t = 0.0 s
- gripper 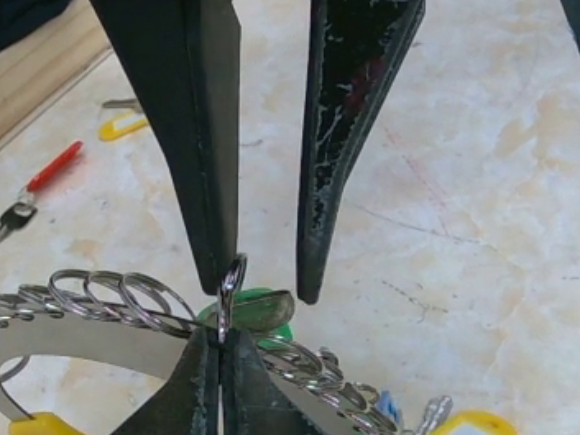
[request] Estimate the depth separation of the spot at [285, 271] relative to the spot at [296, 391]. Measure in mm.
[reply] 158 millimeters
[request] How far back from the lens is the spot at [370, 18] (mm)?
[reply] 106 millimeters
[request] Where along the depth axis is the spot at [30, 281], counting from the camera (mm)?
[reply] 348 millimeters
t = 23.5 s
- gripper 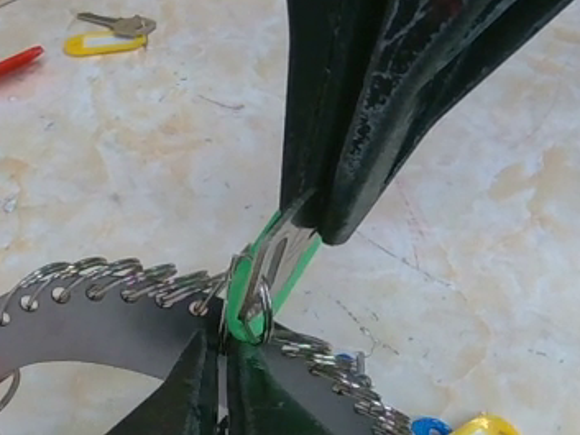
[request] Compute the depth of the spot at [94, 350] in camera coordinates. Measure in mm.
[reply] 155 millimeters
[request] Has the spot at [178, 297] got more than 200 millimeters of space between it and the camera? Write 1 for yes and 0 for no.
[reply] 0
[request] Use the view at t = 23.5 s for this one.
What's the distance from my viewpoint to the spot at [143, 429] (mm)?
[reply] 86 millimeters
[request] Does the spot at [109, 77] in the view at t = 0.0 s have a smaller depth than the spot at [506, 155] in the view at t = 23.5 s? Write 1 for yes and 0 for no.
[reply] 0
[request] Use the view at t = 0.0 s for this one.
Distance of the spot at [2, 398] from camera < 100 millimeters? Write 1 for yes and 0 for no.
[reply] 0
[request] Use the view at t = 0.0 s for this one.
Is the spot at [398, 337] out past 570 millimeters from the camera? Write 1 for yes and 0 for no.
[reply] 0
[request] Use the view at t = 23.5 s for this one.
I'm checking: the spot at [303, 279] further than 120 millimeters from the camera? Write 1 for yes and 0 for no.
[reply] 1
